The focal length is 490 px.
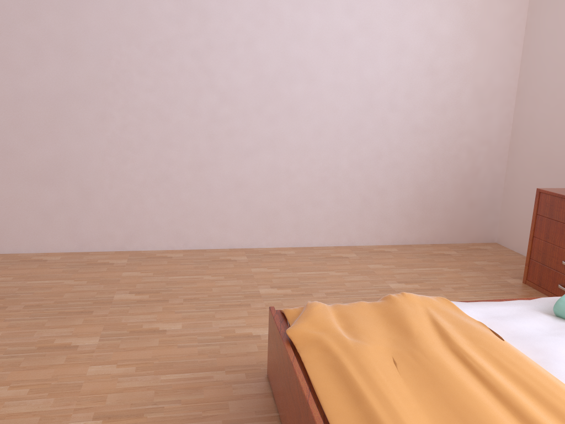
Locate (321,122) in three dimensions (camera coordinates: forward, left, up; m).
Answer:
(3.58, -0.28, 0.66)

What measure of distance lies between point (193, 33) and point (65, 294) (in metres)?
1.85

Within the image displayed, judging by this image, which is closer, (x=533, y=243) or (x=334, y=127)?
(x=533, y=243)

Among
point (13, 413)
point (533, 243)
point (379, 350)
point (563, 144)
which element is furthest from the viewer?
point (563, 144)

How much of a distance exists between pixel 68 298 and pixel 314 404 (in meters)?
1.84

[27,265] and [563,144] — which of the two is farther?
[563,144]

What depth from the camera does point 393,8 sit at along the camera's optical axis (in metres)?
3.50

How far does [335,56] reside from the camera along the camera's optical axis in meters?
3.49

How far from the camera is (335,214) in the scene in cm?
376

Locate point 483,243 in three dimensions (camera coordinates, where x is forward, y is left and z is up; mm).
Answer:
(4045, -1658, -262)

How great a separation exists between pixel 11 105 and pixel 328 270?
7.64 ft

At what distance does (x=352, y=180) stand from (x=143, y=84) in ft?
5.43

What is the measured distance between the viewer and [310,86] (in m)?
3.51

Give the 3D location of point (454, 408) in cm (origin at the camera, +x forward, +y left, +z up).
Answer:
(126, -44, -51)

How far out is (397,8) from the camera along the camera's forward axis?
3.50m

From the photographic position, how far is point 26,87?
316 cm

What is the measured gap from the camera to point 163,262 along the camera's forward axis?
330cm

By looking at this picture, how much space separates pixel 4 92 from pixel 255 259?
196 cm

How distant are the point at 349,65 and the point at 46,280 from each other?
2468 mm

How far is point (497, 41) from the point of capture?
3.70 metres

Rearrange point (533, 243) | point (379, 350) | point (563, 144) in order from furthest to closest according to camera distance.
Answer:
point (563, 144)
point (533, 243)
point (379, 350)

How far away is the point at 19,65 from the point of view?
313 centimetres

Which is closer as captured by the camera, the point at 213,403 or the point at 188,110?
the point at 213,403
